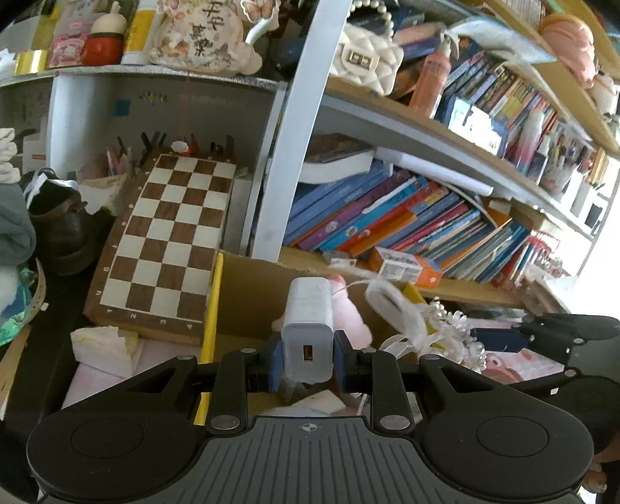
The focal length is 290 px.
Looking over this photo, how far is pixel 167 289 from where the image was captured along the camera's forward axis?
11.57 inches

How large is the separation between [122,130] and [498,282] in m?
1.029

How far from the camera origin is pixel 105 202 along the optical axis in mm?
377

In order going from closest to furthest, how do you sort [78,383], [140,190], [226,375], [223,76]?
[226,375], [78,383], [223,76], [140,190]

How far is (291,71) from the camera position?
345 millimetres

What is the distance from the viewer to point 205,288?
309 millimetres

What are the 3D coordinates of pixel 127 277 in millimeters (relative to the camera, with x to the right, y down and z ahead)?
(-210, 11, 283)

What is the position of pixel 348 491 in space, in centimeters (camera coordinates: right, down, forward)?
(0.7, 4.0, 4.0)

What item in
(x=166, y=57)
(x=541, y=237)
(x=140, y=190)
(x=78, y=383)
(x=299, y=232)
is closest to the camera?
(x=78, y=383)

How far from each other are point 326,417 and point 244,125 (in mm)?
636

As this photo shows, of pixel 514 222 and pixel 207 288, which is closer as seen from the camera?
pixel 207 288

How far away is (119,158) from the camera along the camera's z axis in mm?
452

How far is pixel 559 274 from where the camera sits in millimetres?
652

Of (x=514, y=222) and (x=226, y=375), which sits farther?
(x=514, y=222)

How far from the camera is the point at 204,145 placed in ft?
1.873

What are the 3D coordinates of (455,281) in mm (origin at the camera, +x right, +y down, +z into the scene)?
(338, 33, 618)

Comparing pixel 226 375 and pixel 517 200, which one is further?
pixel 517 200

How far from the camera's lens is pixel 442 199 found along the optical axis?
51.4 centimetres

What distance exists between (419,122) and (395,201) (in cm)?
16.7

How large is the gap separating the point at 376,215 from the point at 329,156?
0.153 metres

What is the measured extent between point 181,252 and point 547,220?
0.850m

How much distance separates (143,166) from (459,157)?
1.922 feet

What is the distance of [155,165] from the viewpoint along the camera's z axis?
1.213 feet
